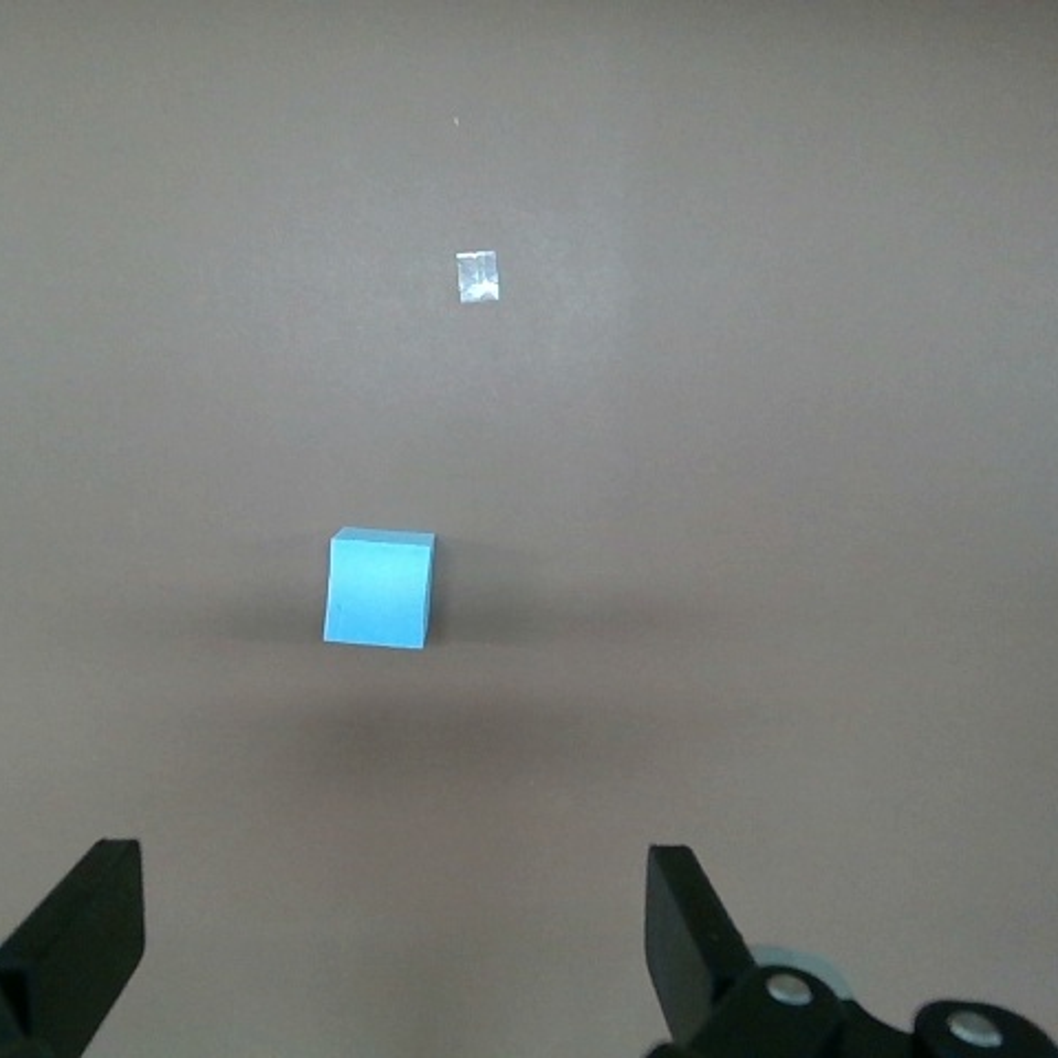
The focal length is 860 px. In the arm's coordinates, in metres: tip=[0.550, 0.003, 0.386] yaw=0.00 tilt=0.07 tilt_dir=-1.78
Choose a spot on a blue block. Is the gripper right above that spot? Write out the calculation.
Blue block: pixel (380, 567)
Going straight down, the gripper lands at: (445, 539)
Error right in the picture ≈ -0.036 m
Error up in the picture ≈ -0.006 m
Picture right, in the arm's axes = (cos(yaw), sin(yaw)) = (cos(0.00), sin(0.00)) = (1.000, 0.000)
Picture up, in the arm's axes = (-sin(yaw), cos(yaw)) = (0.000, 1.000)
Move = error right · picture right + error up · picture up = -0.036 · (1.000, 0.000) + (-0.006) · (0.000, 1.000) = (-0.036, -0.006) m
Goal = tip + move = (0.550, 0.003) + (-0.036, -0.006) = (0.514, -0.003) m
Distance to move = √((-0.036)² + (-0.006)²) = 0.036 m
Lined up (within 0.02 m)? 0.036 ≥ 0.02, so no
